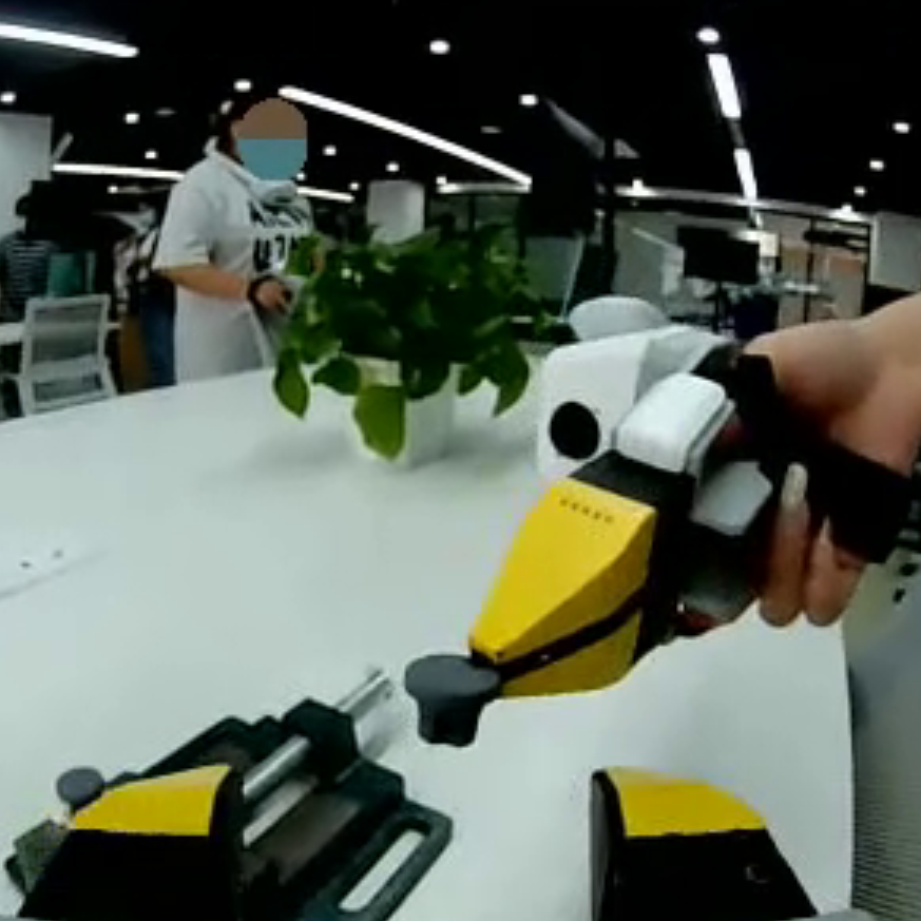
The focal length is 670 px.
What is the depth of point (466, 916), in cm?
22.4
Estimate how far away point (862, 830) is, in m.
0.25
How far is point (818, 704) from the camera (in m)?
0.35
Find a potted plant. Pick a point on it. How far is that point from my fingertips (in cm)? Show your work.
Where the fingertips would meet: pixel (421, 803), depth ≈ 11.6 cm
Potted plant: pixel (413, 324), depth ≈ 73.3 cm
Forward = object depth − fingertip depth = 73.3 − 11.6 = 61.7 cm
Right of the fingertips ≈ 0.8 cm
Down from the fingertips ≈ -24.3 cm
Total distance = √(forward² + right² + down²) = √(61.7² + 0.8² + (-24.3)²) = 66.3 cm
